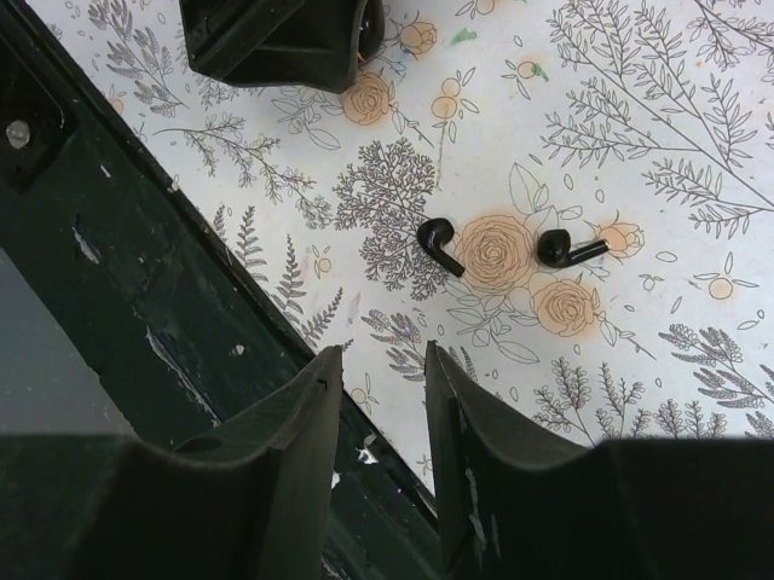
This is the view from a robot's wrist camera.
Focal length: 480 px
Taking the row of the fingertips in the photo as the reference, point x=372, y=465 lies below it.
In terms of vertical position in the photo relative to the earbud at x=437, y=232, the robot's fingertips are further down.
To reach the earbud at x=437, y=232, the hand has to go right.
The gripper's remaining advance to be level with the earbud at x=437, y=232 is 9 centimeters.
